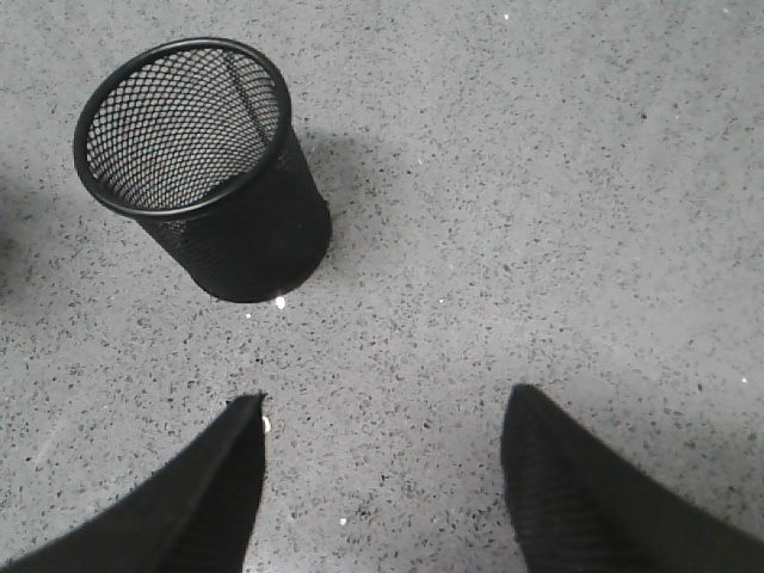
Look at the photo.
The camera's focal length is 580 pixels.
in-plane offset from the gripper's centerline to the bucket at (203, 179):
Left by 98 mm, up by 6 mm
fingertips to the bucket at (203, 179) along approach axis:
223 mm
